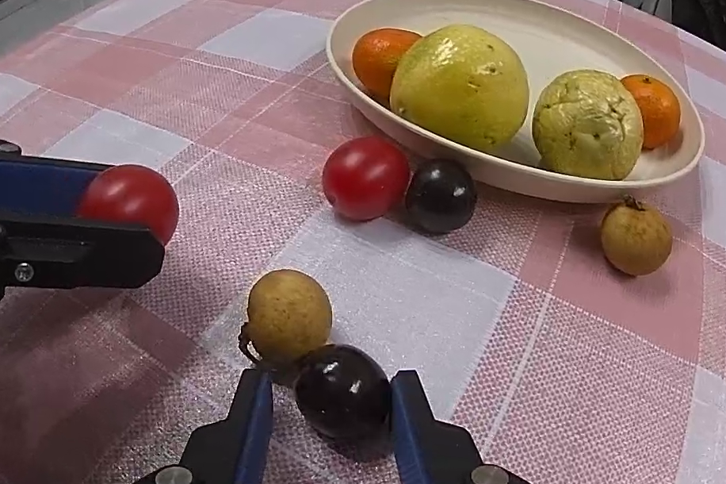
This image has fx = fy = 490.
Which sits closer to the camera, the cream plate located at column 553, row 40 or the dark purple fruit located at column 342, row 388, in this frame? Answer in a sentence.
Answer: Depth-wise, of the cream plate located at column 553, row 40 and the dark purple fruit located at column 342, row 388, the nearer is the dark purple fruit.
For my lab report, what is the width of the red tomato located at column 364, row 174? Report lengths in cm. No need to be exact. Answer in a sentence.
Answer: The estimated width of the red tomato located at column 364, row 174 is 3 cm.
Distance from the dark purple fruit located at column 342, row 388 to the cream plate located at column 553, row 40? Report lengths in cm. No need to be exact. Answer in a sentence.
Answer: The direct distance between the cream plate located at column 553, row 40 and the dark purple fruit located at column 342, row 388 works out to 27 cm.
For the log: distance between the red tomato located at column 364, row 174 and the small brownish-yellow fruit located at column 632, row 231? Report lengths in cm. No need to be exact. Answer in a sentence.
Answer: The direct distance between the red tomato located at column 364, row 174 and the small brownish-yellow fruit located at column 632, row 231 works out to 10 cm.
